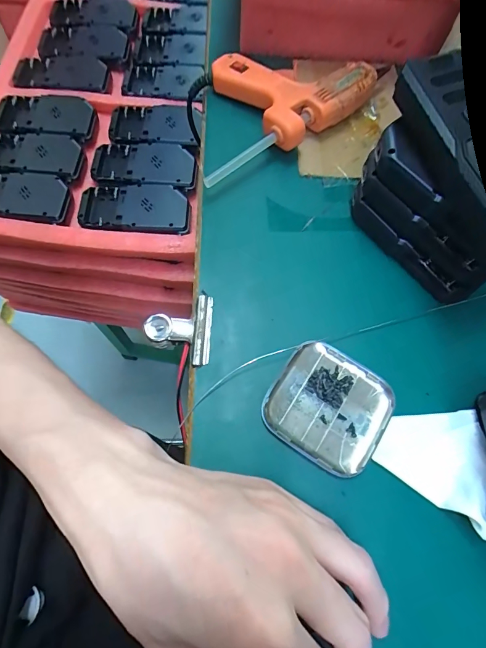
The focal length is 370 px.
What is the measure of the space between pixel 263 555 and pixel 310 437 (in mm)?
91

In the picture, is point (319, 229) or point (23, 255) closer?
point (319, 229)

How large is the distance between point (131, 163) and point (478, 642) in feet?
1.596

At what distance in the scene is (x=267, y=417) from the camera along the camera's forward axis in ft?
0.765

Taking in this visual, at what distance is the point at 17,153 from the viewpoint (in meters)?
0.427

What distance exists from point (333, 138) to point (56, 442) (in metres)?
0.311

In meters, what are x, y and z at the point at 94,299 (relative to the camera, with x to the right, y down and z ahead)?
(-0.187, -0.031, 0.467)

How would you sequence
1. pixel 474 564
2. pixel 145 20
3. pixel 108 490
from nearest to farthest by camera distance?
pixel 108 490 < pixel 474 564 < pixel 145 20

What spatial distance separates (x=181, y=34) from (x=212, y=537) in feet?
1.938

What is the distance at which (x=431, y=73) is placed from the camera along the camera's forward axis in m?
0.227

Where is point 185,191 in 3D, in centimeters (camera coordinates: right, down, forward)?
(-6.4, -14.8, 41.4)

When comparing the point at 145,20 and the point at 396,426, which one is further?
the point at 145,20

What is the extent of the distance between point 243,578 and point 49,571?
0.883 feet

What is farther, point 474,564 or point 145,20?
point 145,20

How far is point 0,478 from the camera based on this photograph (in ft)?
0.977

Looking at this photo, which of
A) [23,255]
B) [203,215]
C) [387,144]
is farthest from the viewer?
[23,255]

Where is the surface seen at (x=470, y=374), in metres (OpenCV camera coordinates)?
(0.169, 0.037, 0.276)

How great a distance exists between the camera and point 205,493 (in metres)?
0.175

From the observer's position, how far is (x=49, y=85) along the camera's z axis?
0.457 metres

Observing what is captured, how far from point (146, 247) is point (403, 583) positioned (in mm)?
342

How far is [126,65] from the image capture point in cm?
48.7

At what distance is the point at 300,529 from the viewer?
170 millimetres

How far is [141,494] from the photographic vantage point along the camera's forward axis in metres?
0.167
